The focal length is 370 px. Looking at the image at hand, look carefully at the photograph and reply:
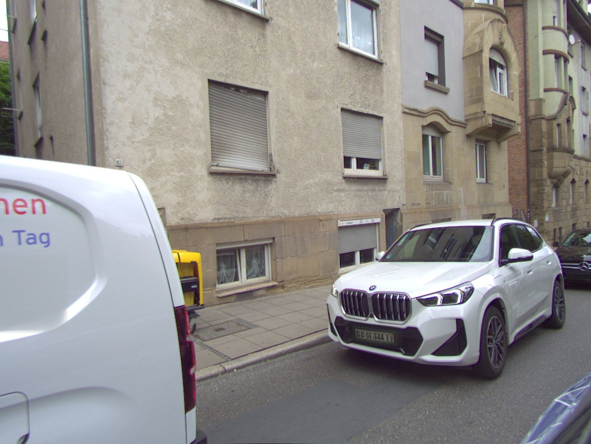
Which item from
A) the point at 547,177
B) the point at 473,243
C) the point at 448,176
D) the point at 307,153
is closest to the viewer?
the point at 473,243

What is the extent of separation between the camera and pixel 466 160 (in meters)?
14.3

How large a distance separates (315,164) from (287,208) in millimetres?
1350

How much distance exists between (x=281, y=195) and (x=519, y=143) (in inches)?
751

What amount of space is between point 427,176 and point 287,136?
6633 millimetres

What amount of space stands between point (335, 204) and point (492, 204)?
32.3 ft

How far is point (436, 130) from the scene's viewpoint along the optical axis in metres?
13.2

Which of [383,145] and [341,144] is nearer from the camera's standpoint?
[341,144]

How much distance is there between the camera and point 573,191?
24.5m

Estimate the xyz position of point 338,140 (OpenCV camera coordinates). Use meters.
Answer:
(1.07, -1.97, 9.27)

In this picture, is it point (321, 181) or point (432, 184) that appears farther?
point (432, 184)

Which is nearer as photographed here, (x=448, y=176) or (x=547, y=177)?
(x=448, y=176)

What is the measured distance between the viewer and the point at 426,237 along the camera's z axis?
613 centimetres

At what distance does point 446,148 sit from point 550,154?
1139 cm

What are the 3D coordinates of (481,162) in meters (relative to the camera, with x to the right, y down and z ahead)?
(7.77, -2.40, 15.84)

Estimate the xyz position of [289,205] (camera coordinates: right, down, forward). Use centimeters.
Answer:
(-13, -36, 817)

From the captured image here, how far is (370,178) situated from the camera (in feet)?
33.3

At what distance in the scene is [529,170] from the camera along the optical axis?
21.3m

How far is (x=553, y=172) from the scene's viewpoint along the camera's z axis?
21.2 m

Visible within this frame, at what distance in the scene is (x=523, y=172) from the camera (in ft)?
70.4

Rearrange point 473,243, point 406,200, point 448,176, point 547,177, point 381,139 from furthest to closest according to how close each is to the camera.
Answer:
point 547,177 > point 448,176 > point 406,200 > point 381,139 > point 473,243

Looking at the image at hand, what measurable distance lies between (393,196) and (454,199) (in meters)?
3.82

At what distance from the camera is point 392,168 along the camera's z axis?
35.7 ft
